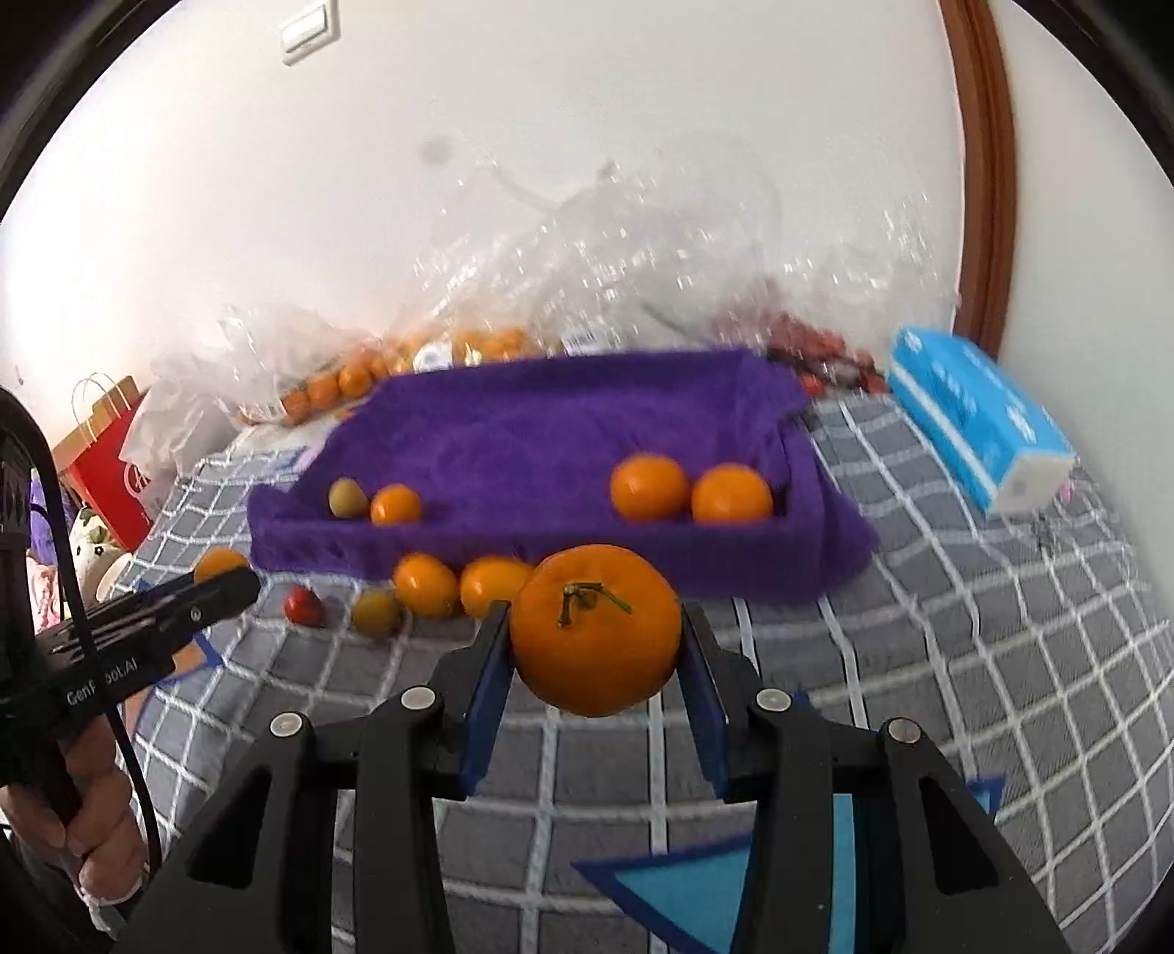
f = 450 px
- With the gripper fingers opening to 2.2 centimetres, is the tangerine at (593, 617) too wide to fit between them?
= yes
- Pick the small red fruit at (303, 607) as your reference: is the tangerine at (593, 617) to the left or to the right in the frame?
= right
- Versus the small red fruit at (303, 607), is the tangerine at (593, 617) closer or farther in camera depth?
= closer
